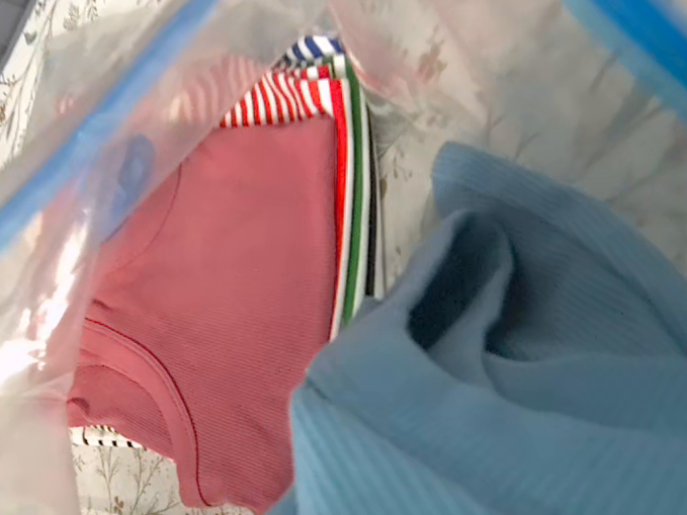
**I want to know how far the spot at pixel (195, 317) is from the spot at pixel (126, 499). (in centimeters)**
17.4 cm.

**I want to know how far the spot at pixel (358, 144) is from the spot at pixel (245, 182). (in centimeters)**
6.0 cm.

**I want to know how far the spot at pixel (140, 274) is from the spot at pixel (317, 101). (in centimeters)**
13.9 cm.

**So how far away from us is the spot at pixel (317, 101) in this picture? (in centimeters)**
33.0 cm.

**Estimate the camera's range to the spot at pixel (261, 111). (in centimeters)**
34.8 cm.

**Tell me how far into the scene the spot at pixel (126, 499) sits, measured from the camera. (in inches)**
17.6 in.

